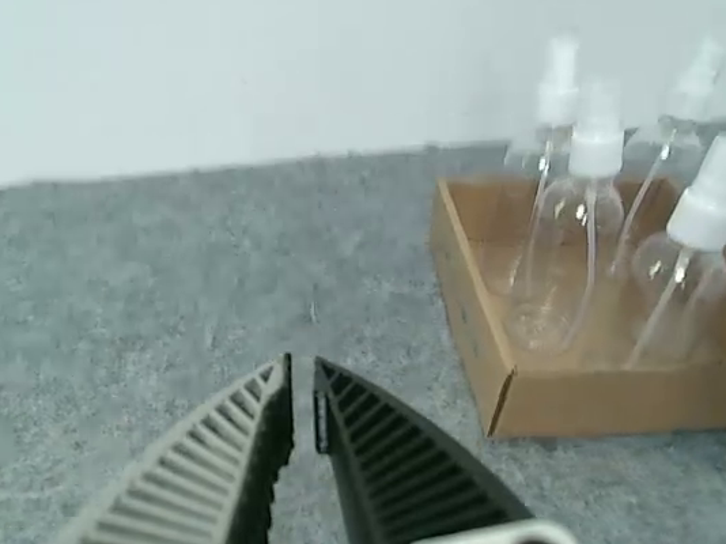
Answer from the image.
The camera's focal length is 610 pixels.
**Question:** Which of these is closer to the viewer: point (462, 342) or point (480, 235)?
**Answer:** point (462, 342)

**Question:** What's the camera's distance to point (658, 48) (millimetres)? A rough figure will do.
**Answer:** 599 millimetres

**Question:** Distance of point (322, 128) from the lens (millimetres)? A rough figure will do.
**Answer:** 594 millimetres

